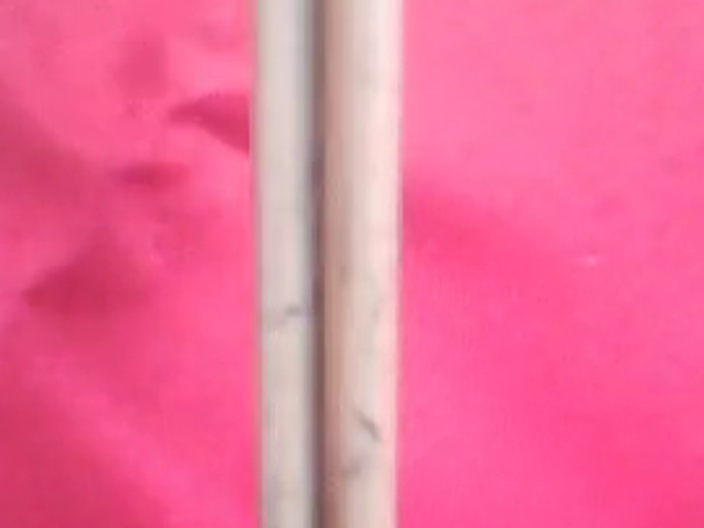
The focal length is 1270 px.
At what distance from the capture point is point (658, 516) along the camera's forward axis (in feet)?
0.485

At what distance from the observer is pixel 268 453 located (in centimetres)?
10.3

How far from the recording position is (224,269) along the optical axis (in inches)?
5.54

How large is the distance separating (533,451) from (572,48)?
0.045m

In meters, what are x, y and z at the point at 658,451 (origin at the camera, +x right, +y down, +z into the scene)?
(0.035, 0.021, 0.146)

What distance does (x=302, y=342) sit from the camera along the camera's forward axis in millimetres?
101

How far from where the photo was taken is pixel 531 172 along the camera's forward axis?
0.139 metres

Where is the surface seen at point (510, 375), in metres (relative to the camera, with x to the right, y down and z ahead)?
(0.018, 0.013, 0.145)

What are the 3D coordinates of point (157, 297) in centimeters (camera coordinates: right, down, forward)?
(-2.2, 0.4, 14.1)

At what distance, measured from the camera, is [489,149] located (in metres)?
0.139

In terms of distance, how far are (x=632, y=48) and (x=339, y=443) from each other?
0.059 metres

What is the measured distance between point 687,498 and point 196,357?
59 millimetres

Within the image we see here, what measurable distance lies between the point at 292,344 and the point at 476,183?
0.147ft

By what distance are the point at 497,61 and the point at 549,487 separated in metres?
0.049

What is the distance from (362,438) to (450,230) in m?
0.044

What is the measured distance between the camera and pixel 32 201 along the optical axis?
0.139 meters

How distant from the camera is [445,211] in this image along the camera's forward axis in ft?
0.460

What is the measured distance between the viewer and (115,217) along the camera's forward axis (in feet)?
0.457
